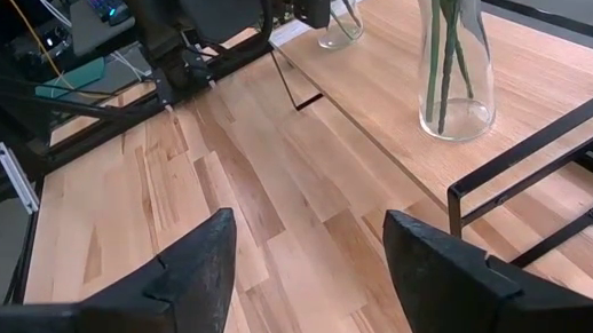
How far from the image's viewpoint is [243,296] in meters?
0.44

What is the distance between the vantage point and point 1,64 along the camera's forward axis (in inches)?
104.37

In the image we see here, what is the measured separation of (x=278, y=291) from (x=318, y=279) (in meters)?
0.05

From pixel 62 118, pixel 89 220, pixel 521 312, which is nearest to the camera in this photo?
pixel 521 312

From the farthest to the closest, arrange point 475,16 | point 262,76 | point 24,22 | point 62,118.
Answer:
point 24,22
point 62,118
point 262,76
point 475,16

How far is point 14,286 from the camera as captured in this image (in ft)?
1.86

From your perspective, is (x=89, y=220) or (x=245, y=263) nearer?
(x=245, y=263)

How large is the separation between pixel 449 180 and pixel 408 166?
0.112ft

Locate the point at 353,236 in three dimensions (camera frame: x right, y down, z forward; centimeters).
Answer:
(6.7, 8.3, 44.8)

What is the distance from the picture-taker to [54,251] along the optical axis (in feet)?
1.96

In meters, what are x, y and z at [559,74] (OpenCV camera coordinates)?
(0.218, -0.076, 0.312)

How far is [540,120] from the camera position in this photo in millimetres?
286

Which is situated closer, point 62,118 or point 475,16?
point 475,16

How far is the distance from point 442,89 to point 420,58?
0.094 ft

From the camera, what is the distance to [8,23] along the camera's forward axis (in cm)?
285.5

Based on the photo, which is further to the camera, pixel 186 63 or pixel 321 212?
pixel 186 63

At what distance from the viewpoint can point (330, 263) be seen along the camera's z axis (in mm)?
433

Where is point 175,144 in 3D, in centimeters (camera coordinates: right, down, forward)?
(-23.0, -4.1, 69.4)

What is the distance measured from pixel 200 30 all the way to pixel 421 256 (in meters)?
0.25

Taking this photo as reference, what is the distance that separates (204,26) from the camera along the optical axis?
11.01 inches

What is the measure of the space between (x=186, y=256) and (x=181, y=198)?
541 mm

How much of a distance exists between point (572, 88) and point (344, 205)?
0.27m

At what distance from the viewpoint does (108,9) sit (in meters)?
1.17
